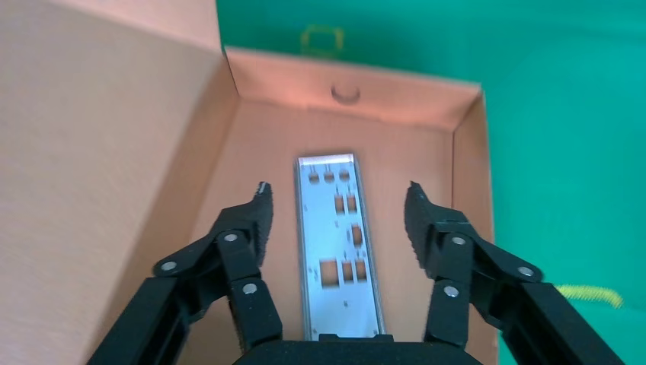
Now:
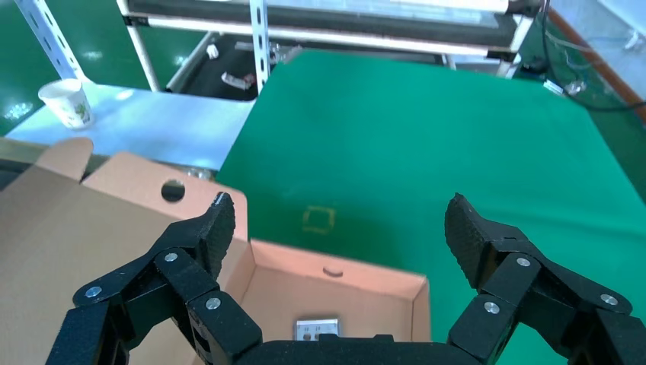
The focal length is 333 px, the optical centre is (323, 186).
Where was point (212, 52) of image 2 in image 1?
out of view
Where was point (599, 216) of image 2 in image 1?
out of view
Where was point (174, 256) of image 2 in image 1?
on the gripper
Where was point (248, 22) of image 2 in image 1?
out of view
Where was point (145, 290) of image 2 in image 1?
on the gripper
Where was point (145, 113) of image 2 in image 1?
out of view
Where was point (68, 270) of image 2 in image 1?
out of view
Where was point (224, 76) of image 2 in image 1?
out of view
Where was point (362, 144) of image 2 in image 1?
out of view
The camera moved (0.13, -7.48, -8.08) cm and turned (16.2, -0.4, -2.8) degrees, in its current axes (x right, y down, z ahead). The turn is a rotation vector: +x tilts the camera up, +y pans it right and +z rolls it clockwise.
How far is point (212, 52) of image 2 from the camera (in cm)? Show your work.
Same point in image 1: out of view, so can't triangulate
Depth by eye: about 154.8 cm
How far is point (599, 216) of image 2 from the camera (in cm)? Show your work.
Same point in image 1: out of view, so can't triangulate
Depth by eye: about 46.1 cm
